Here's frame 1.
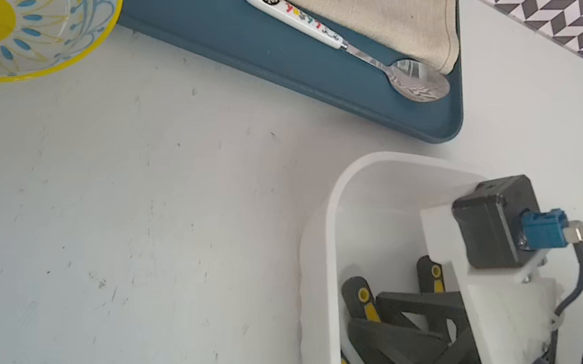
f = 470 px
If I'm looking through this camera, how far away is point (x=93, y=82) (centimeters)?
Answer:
29.4 cm
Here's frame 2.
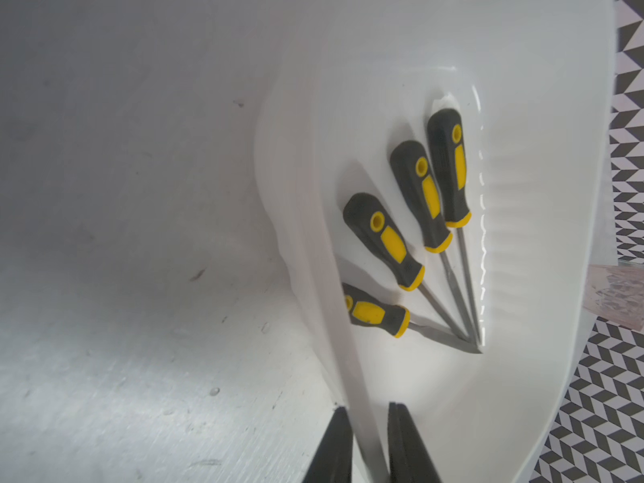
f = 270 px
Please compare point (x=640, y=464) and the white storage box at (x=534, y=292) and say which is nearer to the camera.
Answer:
the white storage box at (x=534, y=292)
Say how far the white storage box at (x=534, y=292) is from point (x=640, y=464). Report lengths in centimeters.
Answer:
59.0 cm
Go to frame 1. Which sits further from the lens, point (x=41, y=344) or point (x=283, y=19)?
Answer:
point (x=283, y=19)
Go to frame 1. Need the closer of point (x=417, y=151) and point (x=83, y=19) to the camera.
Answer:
point (x=83, y=19)
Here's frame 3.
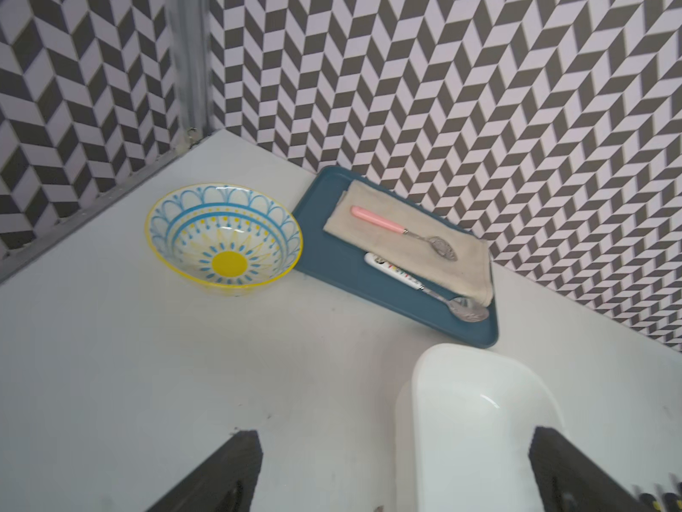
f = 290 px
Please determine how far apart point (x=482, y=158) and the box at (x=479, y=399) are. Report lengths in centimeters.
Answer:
31.6 cm
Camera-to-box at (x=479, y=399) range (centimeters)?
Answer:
30.0 cm
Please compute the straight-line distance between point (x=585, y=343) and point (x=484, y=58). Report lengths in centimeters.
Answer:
46.2 cm
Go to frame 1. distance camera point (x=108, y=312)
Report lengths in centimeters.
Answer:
26.7 cm
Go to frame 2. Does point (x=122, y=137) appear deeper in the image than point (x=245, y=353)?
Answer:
no
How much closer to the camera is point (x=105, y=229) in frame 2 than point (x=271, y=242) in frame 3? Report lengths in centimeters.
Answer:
23.7 cm
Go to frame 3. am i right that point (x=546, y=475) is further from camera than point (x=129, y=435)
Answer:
no
